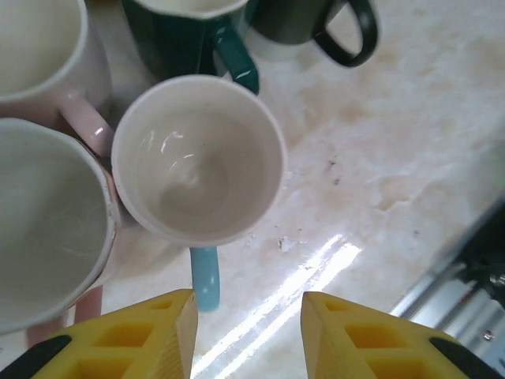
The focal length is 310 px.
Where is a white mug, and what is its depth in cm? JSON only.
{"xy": [199, 155], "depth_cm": 24.0}
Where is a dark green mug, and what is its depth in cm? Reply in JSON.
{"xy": [185, 37], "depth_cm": 15.9}
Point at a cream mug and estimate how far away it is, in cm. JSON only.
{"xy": [55, 76], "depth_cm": 13.9}
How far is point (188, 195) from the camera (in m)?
0.242
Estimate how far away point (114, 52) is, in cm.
24.8
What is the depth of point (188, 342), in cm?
8.4
